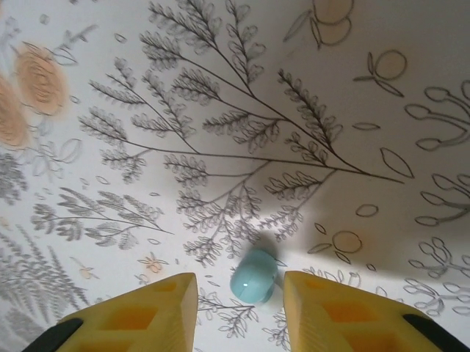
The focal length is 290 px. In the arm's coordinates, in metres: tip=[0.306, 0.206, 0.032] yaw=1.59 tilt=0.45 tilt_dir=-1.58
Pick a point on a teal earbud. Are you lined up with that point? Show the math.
Teal earbud: pixel (254, 276)
Where the gripper would land: (253, 263)
Gap right in the picture ≈ 0.001 m
Gap up in the picture ≈ -0.003 m
Picture right, in the arm's axes = (cos(yaw), sin(yaw)) = (cos(1.59), sin(1.59)) = (-0.019, 1.000)
Picture up, in the arm's axes = (-sin(yaw), cos(yaw)) = (-1.000, -0.019)
Move = gap right · picture right + gap up · picture up = 0.001 · (-0.019, 1.000) + (-0.003) · (-1.000, -0.019) = (0.003, 0.001) m
Target = tip + move = (0.306, 0.206) + (0.003, 0.001) = (0.309, 0.207) m
Distance to move = √(0.003² + 0.001²) = 0.003 m
Lined up (within 0.02 m)? 0.003 < 0.02, so yes
